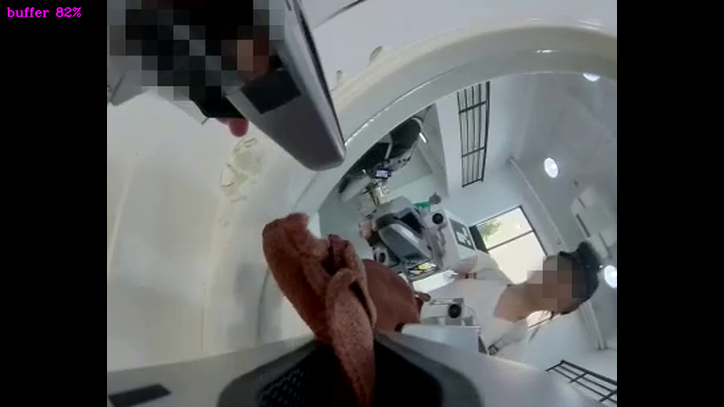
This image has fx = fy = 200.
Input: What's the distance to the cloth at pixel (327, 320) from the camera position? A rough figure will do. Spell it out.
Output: Seventy-eight millimetres.
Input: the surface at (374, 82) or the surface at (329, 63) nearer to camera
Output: The surface at (374, 82).
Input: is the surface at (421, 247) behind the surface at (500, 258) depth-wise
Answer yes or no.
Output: No.
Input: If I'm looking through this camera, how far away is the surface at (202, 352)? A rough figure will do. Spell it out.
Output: One hundred fifty-nine millimetres.
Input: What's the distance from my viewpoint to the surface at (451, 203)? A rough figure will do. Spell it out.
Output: Five thousand eight hundred ninety-five millimetres.
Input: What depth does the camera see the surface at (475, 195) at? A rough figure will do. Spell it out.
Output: Five thousand seven hundred millimetres.
